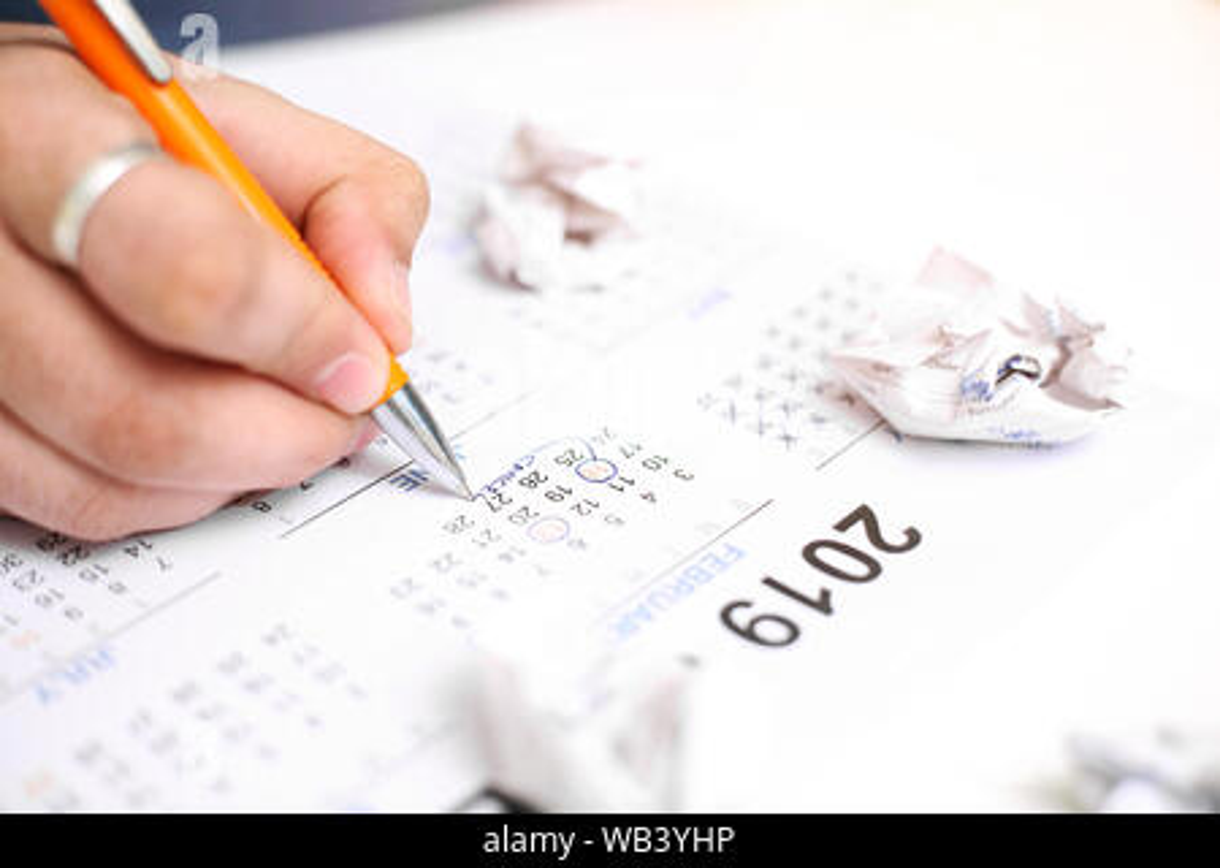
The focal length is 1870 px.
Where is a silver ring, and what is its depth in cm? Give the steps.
Position in the image: (93, 193)
Edge pixels: (55, 253), (142, 142)
Apparent size = √((142 − 55)² + (253 − 142)²) = 141 px
True size ≈ 1.9 cm
Distance from the camera = focal length × true size ÷ apparent size = 1870 × 1.9 ÷ 141 = 25.2 cm
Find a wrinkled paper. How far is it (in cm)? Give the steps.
Position in the image: (985, 362)
Edge pixels: (833, 353), (1123, 381)
Apparent size = √((1123 − 833)² + (381 − 353)²) = 291 px
True size ≈ 4.8 cm
Distance from the camera = focal length × true size ÷ apparent size = 1870 × 4.8 ÷ 291 = 30.8 cm
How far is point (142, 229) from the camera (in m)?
0.250
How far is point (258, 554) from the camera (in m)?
0.281
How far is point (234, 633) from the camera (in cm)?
26.7
